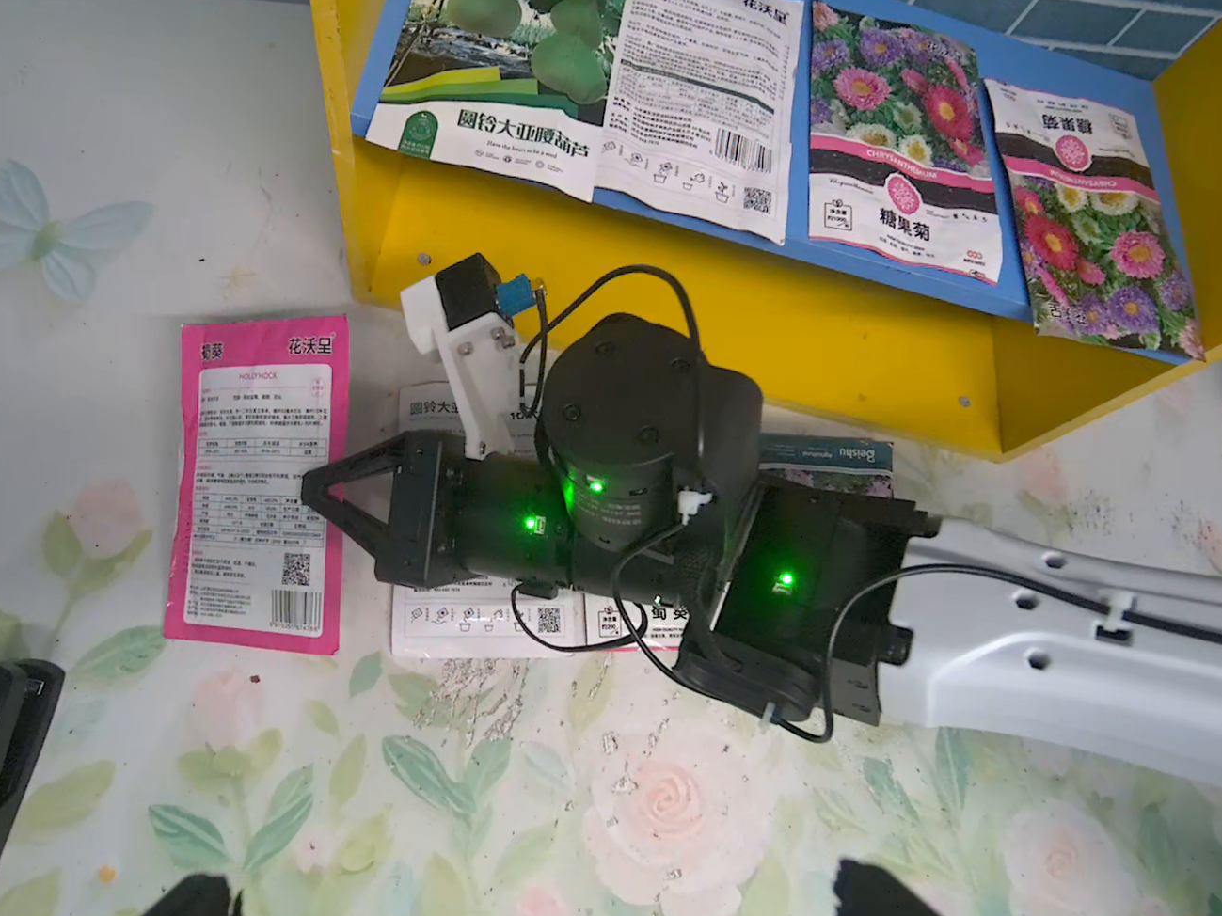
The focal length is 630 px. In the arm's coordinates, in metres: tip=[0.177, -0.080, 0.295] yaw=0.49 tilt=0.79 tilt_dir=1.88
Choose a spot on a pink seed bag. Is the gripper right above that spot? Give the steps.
Pink seed bag: pixel (254, 463)
Spot straight below the gripper: (439, 773)
Error right in the image ≈ -0.119 m
Error up in the image ≈ 0.166 m
Image right, in the arm's axes = (cos(yaw), sin(yaw)) = (cos(0.49), sin(0.49)) = (0.882, 0.471)
Image up, in the arm's axes = (-sin(yaw), cos(yaw)) = (-0.471, 0.882)
Move = error right · image right + error up · image up = -0.119 · (0.882, 0.471) + 0.166 · (-0.471, 0.882) = (-0.183, 0.090) m
New position = tip + move = (0.177, -0.080) + (-0.183, 0.090) = (-0.006, 0.010) m
Distance to move = √((-0.183)² + 0.090²) = 0.204 m
Lined up (within 0.02 m)? 0.204 ≥ 0.02, so no
